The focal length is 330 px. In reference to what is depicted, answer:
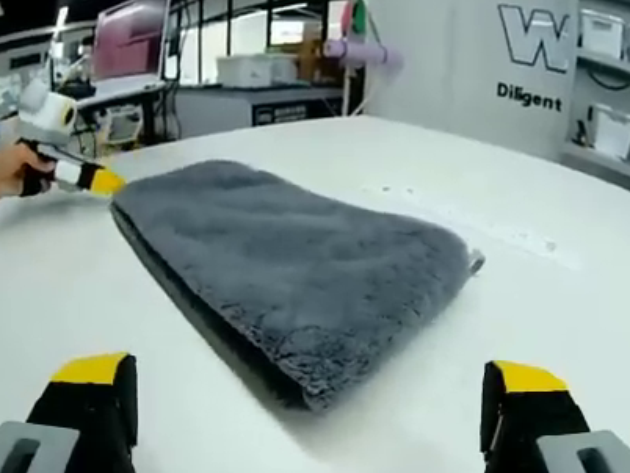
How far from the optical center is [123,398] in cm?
7.9

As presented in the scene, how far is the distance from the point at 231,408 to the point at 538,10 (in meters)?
2.79

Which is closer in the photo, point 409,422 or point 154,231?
point 409,422

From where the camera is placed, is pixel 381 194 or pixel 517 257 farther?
pixel 381 194

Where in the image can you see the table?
[596,276]

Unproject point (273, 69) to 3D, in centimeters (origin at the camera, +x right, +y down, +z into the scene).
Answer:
(-31.6, -128.8, 232.2)

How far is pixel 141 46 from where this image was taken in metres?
0.64

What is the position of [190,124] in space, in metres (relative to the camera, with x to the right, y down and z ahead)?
(-1.119, -0.998, 2.711)

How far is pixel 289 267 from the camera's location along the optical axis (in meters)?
0.22

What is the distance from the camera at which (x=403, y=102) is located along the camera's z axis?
8.271 ft

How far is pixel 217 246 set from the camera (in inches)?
9.58

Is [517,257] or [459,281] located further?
[517,257]

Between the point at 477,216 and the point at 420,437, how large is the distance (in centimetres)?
30.2

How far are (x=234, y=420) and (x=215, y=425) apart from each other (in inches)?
0.40

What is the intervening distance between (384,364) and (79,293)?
23.4 centimetres

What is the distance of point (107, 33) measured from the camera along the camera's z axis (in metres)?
0.68

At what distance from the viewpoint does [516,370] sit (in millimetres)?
88

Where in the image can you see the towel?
(290,268)

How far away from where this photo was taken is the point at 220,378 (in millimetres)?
170
